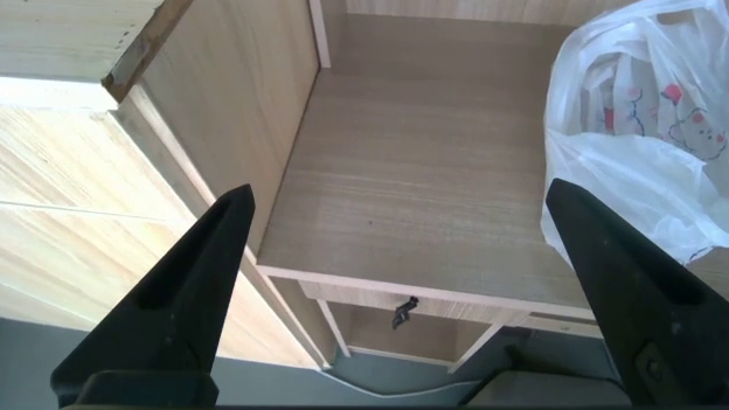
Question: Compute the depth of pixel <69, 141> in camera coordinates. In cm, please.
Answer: 24.0 centimetres

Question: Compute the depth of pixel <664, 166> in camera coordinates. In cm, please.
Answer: 35.5 centimetres

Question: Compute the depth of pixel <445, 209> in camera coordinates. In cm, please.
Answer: 43.9 centimetres

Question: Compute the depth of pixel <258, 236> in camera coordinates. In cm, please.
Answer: 41.8 centimetres

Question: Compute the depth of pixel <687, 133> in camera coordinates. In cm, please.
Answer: 43.0 centimetres

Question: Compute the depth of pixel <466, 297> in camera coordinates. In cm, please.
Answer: 39.3 centimetres

